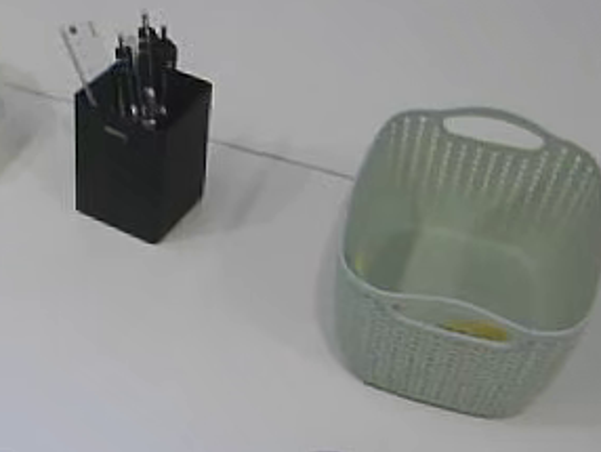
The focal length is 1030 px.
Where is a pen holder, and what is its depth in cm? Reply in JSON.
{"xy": [141, 175], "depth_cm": 72.5}
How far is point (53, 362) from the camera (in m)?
0.671
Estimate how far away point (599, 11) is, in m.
1.031
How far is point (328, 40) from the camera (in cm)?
98.4
